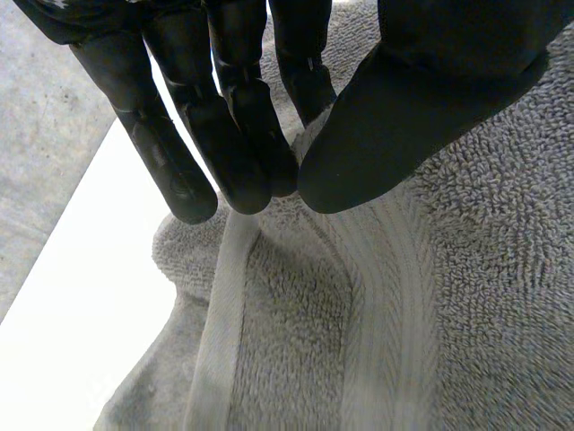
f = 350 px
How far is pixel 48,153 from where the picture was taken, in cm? I'd estimate 53.1 cm.
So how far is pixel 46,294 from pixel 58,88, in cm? Estimated: 32.4 cm.
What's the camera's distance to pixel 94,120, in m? It's about 0.589 m away.
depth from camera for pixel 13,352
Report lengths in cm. The camera is 41.2 cm from pixel 13,352.
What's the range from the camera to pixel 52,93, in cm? The depth is 54.0 cm.
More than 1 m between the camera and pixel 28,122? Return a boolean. False
